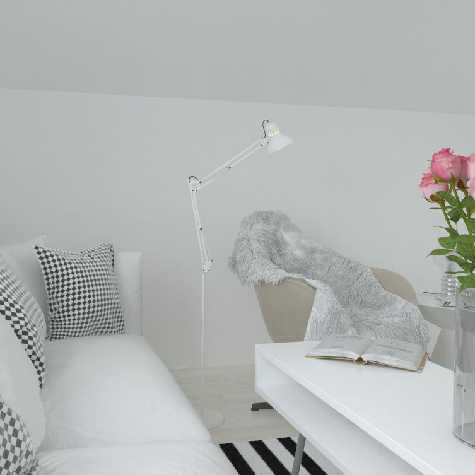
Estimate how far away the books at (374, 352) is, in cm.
177.3
